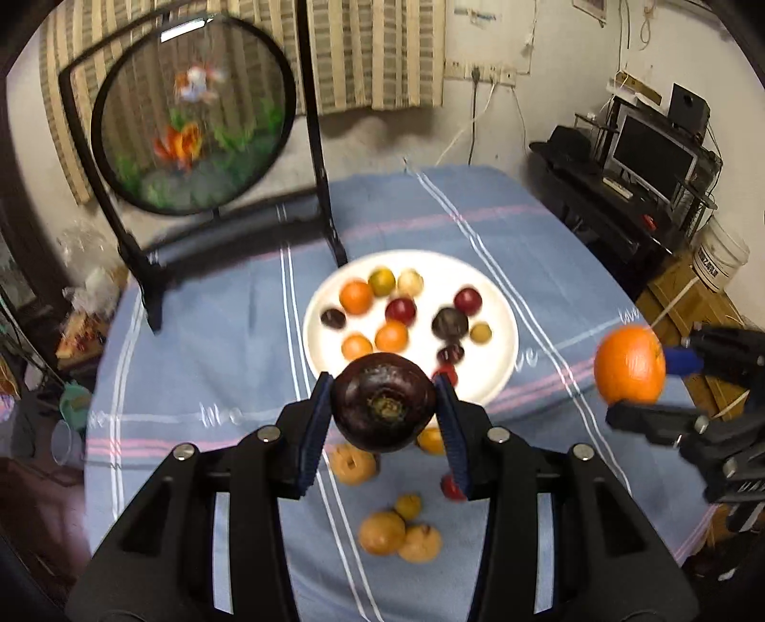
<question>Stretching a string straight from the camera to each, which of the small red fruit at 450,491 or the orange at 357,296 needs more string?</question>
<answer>The orange.</answer>
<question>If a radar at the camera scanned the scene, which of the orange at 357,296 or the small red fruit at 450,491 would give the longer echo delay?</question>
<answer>The orange.</answer>
